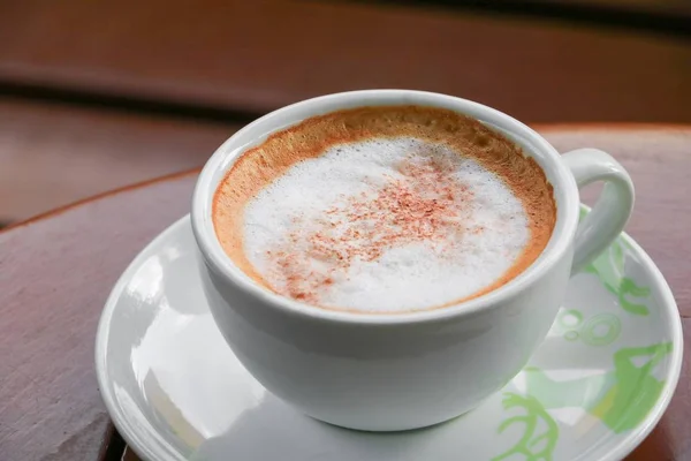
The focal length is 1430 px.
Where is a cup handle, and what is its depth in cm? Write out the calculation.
Location: (605, 205)
Opposite edges: (589, 263), (601, 151)
Apparent size = √((601 - 589)² + (263 - 151)²) = 113 px
Actual size ≈ 3.0 cm
Distance = focal length × actual size / apparent size = 1430 × 3.0 / 113 = 38.0 cm
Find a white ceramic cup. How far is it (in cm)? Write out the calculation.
Location: (405, 342)
Opposite edges: (233, 346), (623, 225)
Apparent size = √((623 - 233)² + (346 - 225)²) = 408 px
Actual size ≈ 9.8 cm
Distance = focal length × actual size / apparent size = 1430 × 9.8 / 408 = 34.3 cm
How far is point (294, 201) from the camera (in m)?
0.382
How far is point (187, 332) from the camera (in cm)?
39.9
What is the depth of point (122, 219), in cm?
45.9
